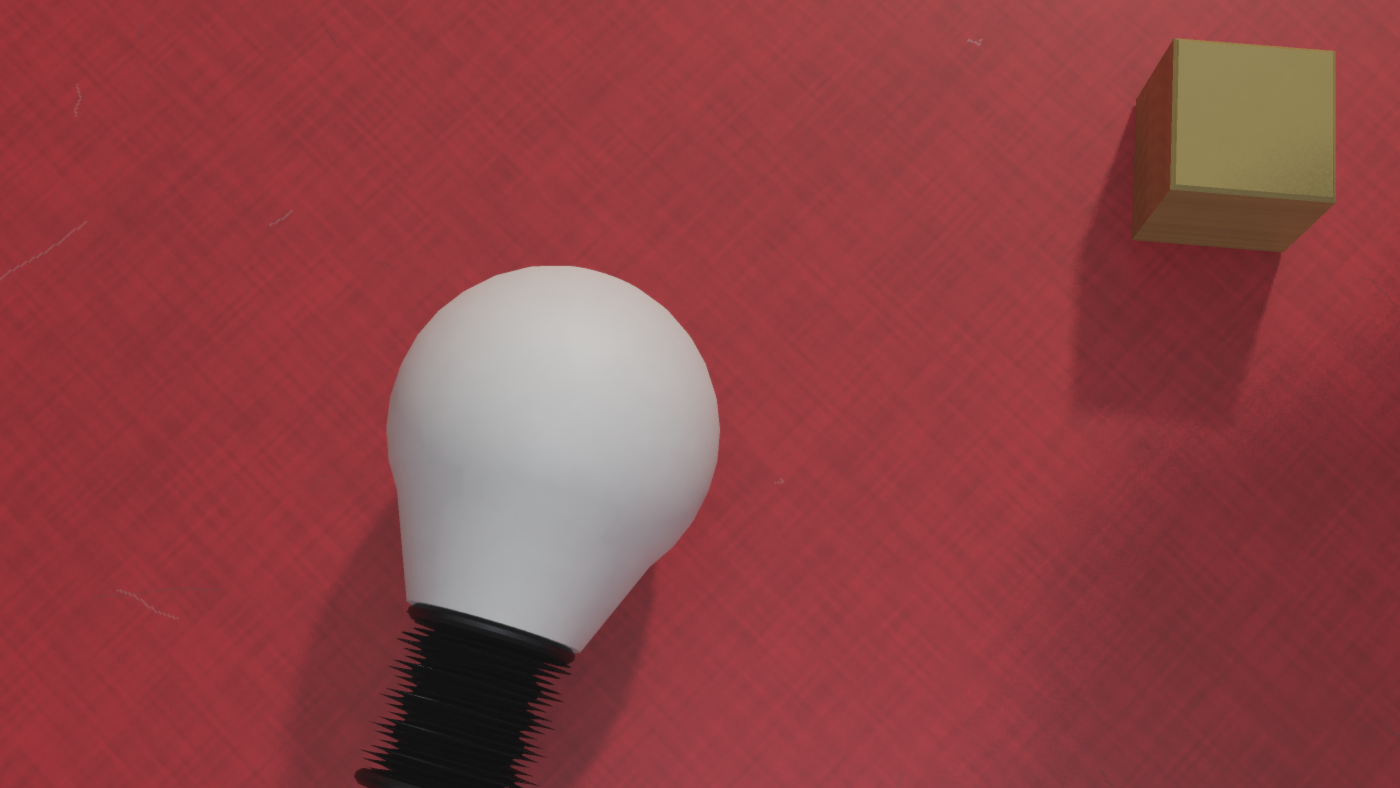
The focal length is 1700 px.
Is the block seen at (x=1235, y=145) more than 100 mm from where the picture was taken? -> yes
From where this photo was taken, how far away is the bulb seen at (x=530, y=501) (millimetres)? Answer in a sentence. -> I'd say 228 mm.
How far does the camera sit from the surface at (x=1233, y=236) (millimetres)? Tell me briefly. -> Somewhere near 277 mm.
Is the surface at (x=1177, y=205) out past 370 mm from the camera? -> no
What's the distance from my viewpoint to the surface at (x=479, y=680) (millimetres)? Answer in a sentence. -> It's roughly 234 mm from the lens.
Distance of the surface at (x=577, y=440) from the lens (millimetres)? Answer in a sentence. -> The camera is 227 mm from the surface at (x=577, y=440).
